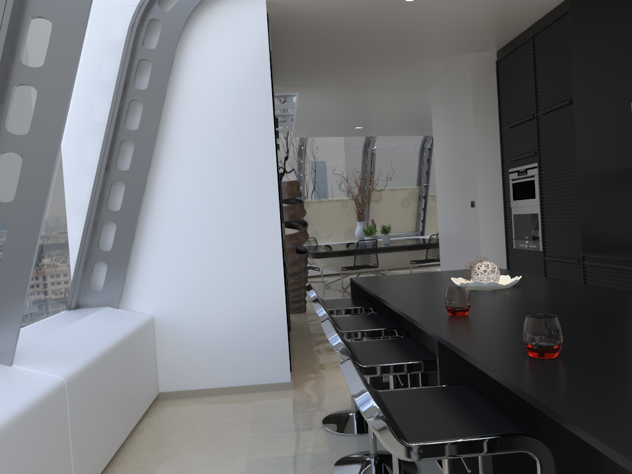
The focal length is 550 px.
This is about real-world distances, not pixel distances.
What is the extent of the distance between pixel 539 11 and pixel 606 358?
4.10 metres

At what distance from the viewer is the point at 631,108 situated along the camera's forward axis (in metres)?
4.39

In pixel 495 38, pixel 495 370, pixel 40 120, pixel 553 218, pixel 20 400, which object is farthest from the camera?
pixel 495 38

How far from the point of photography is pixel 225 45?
159 inches

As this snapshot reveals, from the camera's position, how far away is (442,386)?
1608 millimetres

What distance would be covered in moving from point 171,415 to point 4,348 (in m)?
1.57

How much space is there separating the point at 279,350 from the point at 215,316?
1.77 ft

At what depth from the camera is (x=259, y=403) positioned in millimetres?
3827

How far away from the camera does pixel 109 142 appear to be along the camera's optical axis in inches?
152

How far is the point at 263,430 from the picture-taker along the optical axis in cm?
333

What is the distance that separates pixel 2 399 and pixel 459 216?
5.25 m

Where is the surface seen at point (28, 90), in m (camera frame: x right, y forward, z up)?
(-1.37, 2.61, 0.70)

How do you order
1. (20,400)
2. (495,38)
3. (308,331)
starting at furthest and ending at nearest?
(308,331) > (495,38) > (20,400)

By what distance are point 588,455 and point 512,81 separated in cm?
459

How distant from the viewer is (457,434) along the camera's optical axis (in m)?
1.25

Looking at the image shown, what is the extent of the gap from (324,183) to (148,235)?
856 centimetres

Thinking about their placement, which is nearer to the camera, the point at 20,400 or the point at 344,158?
the point at 20,400

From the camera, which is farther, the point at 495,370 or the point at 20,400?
the point at 20,400

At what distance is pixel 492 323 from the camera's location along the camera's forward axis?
1.90m

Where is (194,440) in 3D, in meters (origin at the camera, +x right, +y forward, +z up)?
(-0.72, 3.23, -1.20)

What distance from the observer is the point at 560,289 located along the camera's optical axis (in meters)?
2.58

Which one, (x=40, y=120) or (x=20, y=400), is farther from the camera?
(x=40, y=120)

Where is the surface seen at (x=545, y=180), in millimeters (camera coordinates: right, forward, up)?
(2056, 4894, 505)
